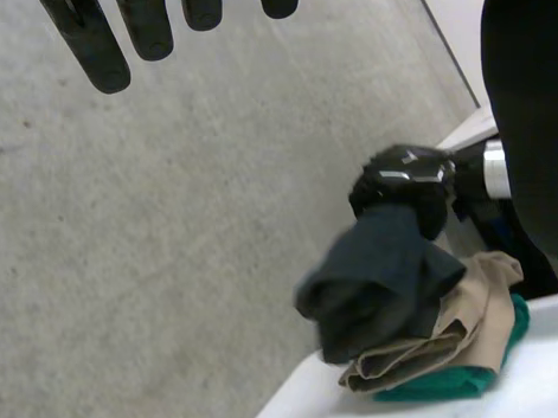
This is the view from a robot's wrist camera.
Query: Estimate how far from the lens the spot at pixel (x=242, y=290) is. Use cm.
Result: 89.0 centimeters.
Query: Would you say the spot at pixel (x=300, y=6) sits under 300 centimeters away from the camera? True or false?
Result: True.
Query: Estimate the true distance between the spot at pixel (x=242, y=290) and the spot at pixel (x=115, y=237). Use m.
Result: 0.263 meters.
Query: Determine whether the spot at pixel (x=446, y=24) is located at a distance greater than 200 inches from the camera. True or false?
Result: False.
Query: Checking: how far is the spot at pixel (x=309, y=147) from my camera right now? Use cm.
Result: 122.4 centimeters.
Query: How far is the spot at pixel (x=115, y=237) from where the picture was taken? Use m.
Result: 0.743 meters.
